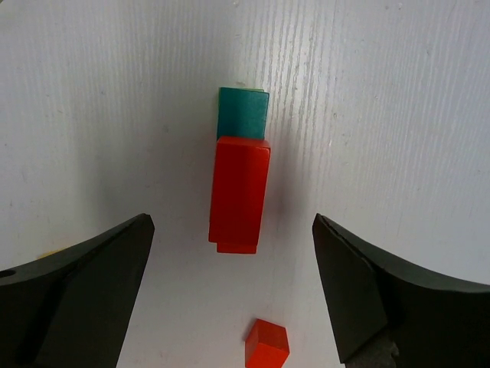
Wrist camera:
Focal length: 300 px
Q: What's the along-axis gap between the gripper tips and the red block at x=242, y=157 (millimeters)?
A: Roughly 16 millimeters.
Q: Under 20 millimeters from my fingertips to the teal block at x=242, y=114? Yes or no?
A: no
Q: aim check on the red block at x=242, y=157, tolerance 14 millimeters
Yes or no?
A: no
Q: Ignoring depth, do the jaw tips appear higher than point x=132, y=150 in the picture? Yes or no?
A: No.
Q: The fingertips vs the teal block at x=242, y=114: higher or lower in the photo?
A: Lower.
